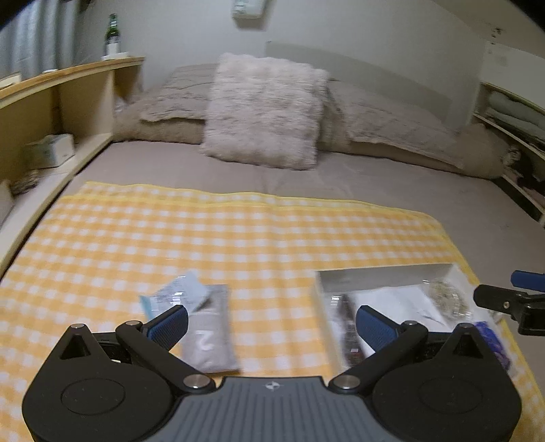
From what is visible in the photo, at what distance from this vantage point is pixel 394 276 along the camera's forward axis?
0.408m

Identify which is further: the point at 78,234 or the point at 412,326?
the point at 78,234

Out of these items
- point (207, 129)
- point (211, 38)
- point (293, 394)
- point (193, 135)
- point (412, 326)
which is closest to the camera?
point (293, 394)

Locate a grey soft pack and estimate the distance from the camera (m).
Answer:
(209, 329), 0.297 m

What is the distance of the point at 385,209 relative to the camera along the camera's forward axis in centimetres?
62.8

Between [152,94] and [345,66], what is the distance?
0.894m

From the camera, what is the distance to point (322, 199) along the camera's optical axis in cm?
62.3

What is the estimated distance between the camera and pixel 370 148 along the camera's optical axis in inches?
35.58

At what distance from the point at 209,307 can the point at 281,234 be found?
0.226 m

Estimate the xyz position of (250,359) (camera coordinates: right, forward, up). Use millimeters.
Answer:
(-27, 299, -144)

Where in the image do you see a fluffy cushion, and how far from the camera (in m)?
[265,112], 0.664 m

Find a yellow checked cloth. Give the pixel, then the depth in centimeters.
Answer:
(238, 231), 48.9 centimeters

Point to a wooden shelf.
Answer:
(61, 101)

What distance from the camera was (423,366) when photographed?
2.29 inches

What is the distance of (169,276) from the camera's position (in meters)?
0.376

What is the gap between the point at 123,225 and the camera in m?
0.433

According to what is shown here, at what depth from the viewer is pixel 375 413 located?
4.4 cm

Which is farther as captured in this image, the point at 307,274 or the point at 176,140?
the point at 176,140

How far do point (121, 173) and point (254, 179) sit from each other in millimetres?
365

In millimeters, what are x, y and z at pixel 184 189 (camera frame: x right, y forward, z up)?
(-204, 564, 133)

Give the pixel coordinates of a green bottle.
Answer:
(112, 34)

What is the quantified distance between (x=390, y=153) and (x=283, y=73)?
21.60 inches

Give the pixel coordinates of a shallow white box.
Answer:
(384, 274)
